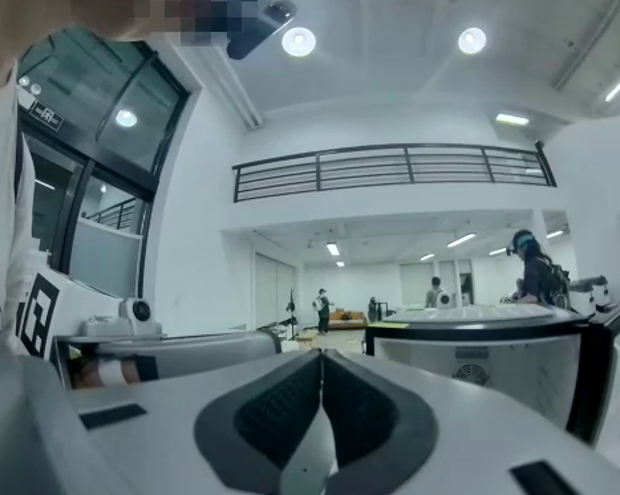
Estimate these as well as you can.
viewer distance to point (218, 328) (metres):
2.96
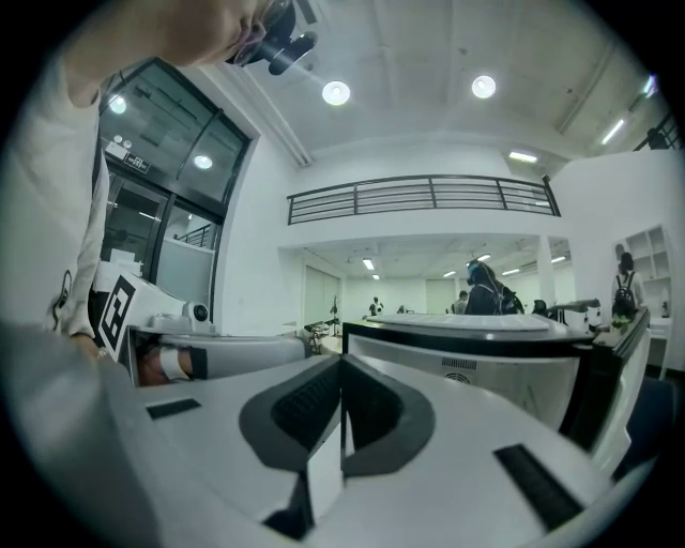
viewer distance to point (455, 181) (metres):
2.60
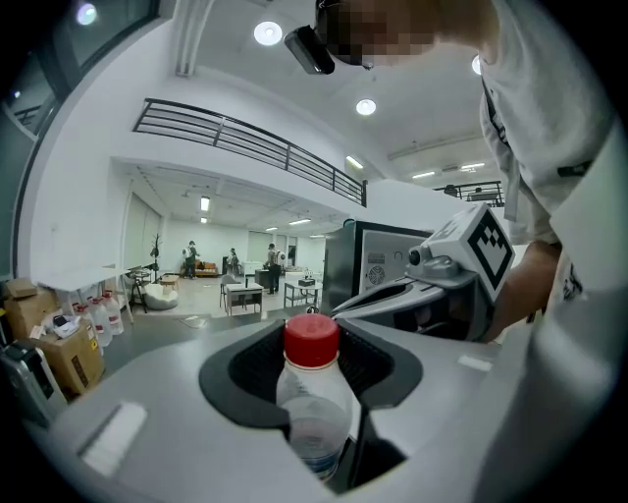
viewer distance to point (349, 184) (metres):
4.43
